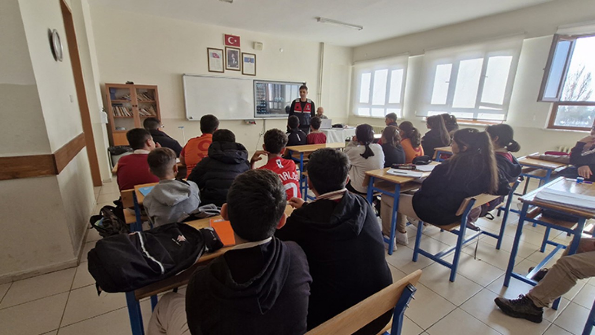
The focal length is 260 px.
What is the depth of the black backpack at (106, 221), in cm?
222.5
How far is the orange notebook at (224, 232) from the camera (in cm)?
130.6
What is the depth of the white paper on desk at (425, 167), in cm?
262.5
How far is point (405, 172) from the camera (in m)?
2.393
